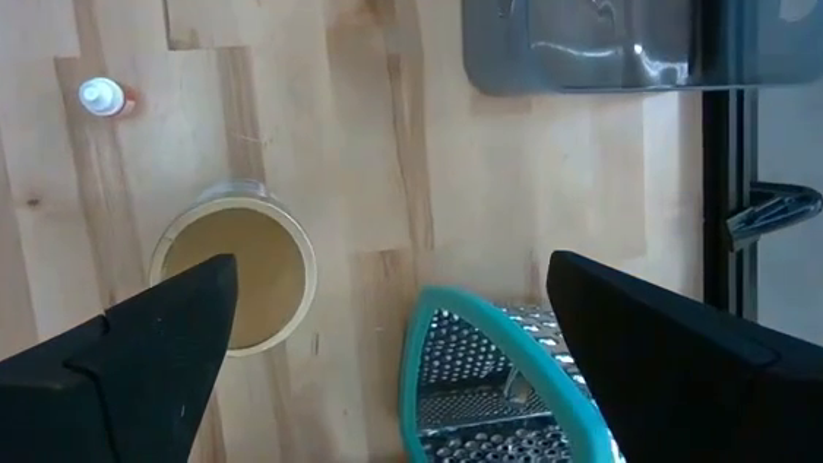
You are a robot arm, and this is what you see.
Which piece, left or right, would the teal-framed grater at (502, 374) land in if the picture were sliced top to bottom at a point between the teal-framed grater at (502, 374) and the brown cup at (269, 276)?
right
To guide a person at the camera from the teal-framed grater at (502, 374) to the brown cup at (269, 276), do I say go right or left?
left
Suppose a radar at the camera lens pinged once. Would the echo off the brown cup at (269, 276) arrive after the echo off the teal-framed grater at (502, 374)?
no
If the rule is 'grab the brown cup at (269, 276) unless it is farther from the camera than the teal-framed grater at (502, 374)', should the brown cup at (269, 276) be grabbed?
yes
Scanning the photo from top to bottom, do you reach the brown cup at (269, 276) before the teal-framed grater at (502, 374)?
yes
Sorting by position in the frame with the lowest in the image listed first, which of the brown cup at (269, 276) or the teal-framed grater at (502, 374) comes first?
the teal-framed grater
